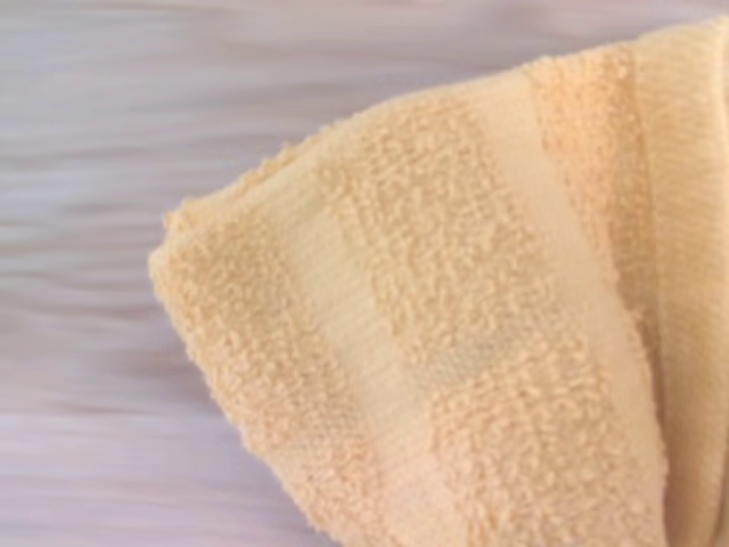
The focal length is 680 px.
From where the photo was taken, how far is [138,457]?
0.553 ft

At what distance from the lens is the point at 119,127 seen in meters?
0.18

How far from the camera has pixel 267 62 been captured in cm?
17.9

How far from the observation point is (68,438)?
0.558 feet

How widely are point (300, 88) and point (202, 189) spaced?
0.120 ft

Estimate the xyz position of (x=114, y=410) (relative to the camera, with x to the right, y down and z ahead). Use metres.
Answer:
(-0.064, 0.033, 0.170)

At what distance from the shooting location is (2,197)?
0.588 ft

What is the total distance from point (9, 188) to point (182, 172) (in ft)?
0.15

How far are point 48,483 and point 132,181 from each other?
78mm

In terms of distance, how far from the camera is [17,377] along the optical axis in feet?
0.57

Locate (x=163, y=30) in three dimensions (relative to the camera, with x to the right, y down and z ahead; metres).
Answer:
(-0.056, -0.065, 0.182)

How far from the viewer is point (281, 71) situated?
0.18 metres

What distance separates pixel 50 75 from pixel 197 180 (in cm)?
5.0

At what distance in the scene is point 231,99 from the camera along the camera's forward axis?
17.8cm

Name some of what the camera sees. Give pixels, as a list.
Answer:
- crumpled yellow towel (456, 343)
